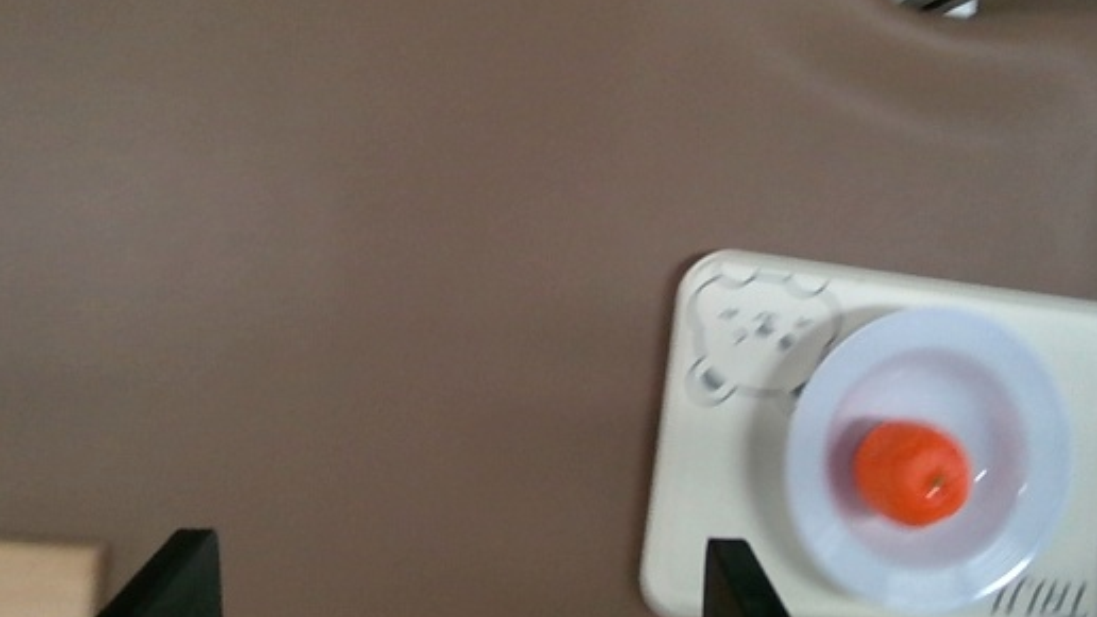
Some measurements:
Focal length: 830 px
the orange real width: 0.078m
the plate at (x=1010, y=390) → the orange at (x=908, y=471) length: 0.130m
